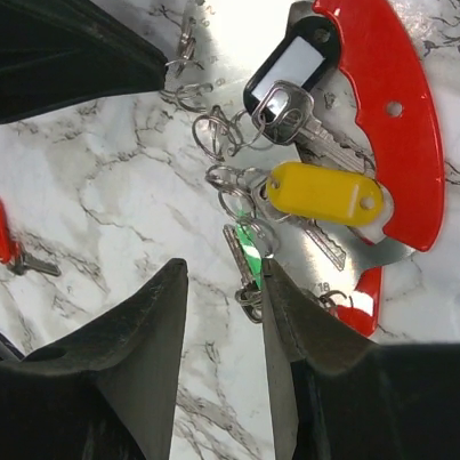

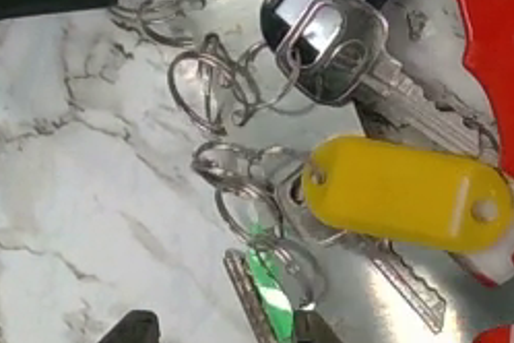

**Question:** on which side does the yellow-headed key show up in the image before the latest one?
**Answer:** right

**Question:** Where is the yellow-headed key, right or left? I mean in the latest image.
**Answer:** right

